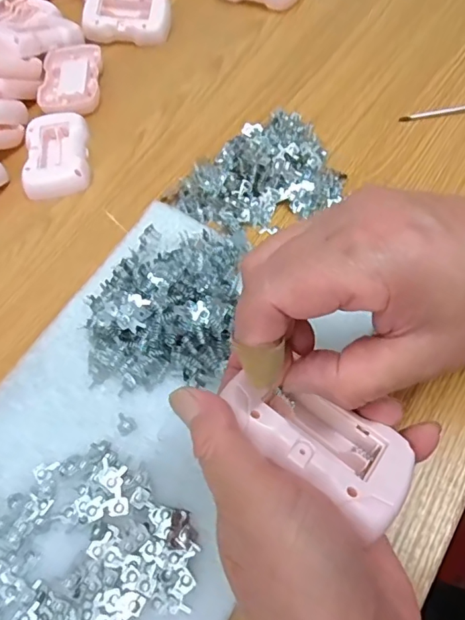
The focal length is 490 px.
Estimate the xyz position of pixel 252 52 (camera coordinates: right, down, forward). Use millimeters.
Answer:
(20, -257, 486)

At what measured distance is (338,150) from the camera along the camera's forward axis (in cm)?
40.2

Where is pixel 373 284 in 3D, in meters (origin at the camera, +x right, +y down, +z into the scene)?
(0.046, -0.008, 0.157)

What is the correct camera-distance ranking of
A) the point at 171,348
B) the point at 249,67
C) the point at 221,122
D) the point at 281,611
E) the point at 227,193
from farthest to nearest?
the point at 249,67 > the point at 221,122 > the point at 227,193 > the point at 171,348 > the point at 281,611

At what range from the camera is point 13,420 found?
296mm

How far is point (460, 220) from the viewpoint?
0.547ft

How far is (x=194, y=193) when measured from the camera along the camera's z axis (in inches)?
14.72

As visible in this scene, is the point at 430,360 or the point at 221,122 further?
the point at 221,122

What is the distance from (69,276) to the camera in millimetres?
359

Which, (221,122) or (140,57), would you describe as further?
(140,57)

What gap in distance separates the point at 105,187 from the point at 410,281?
30.6 centimetres

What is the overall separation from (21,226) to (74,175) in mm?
59

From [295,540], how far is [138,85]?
0.434 metres

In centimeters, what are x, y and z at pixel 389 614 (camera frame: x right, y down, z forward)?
(5.4, 10.5, 16.9)

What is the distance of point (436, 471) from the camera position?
0.871ft

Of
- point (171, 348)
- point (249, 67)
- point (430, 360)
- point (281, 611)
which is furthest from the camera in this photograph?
point (249, 67)

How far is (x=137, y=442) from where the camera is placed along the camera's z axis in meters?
0.280

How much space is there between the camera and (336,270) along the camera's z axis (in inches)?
6.26

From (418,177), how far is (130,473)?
0.985 feet

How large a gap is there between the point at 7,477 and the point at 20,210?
21.6 cm

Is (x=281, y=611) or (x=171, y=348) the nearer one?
(x=281, y=611)

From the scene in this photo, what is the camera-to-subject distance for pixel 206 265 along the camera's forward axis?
1.022ft

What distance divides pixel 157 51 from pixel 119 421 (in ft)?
1.261
